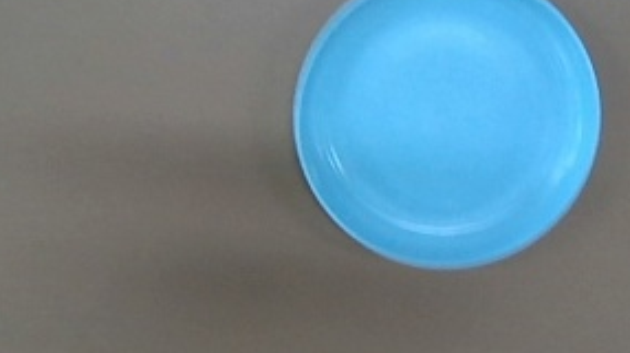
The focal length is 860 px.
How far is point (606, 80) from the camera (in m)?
0.571
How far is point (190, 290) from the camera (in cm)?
59.6
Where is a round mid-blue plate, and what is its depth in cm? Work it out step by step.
Location: (448, 107)
Opposite edges: (339, 225), (554, 9)
Size in the image = √((554 - 339)² + (225 - 9)²) = 305 px
Actual size ≈ 19.6 cm
Distance from the camera = focal length × actual size / size in the image = 860 × 19.6 / 305 = 55.3 cm
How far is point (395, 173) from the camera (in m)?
0.578
